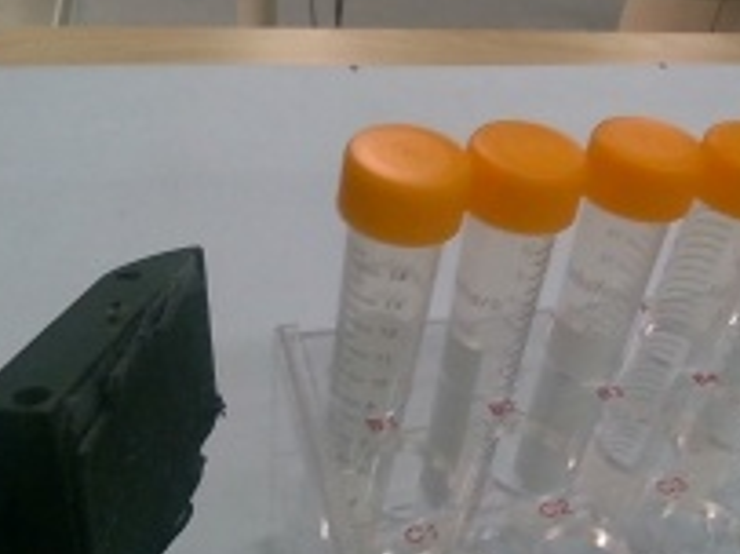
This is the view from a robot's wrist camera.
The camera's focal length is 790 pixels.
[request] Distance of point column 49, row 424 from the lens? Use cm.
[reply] 6.4 centimetres.
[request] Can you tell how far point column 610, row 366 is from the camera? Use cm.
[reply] 16.1 centimetres.
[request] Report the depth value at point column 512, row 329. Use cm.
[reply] 15.0 centimetres.
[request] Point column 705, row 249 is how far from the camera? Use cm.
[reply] 15.3 centimetres.
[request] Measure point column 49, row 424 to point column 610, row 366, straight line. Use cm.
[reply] 12.3 centimetres.
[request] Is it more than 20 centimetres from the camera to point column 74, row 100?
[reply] Yes.
